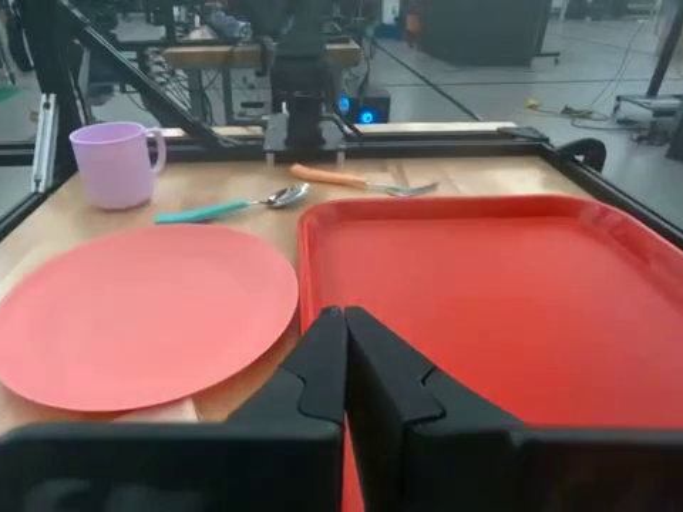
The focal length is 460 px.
Q1. How far is the spot at pixel (461, 265) from me, looking through this camera?
A1. around 0.458 m

Q2. What is the depth value of the spot at pixel (359, 359)?
A2. around 0.081 m

Q3. So which is further, the spot at pixel (376, 406) or the spot at pixel (636, 347)?
A3. the spot at pixel (636, 347)

Q4. Camera-wise, the spot at pixel (221, 135) or the spot at pixel (530, 105), which is closer?
A4. the spot at pixel (221, 135)

Q5. Give me the range from the camera to the spot at pixel (194, 228).
A5. around 0.474 m

Q6. How far apart are the spot at pixel (194, 228) and the spot at pixel (530, 105) in real space, point to point?
A6. around 4.078 m

